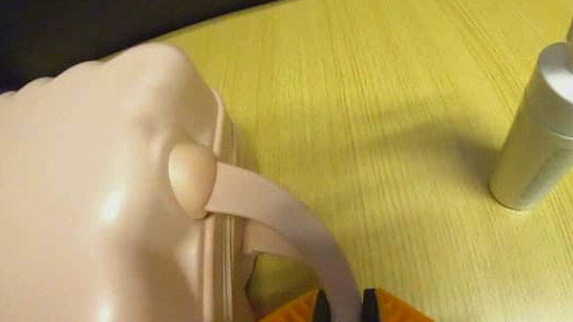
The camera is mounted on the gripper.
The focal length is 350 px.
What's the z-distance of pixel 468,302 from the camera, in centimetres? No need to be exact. around 18 cm
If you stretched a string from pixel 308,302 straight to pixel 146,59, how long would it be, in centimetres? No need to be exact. around 15 cm
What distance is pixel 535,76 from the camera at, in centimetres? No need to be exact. around 12 cm
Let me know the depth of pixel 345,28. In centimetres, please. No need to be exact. around 34 cm
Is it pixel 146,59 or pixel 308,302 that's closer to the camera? pixel 308,302
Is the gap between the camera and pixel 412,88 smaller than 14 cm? no
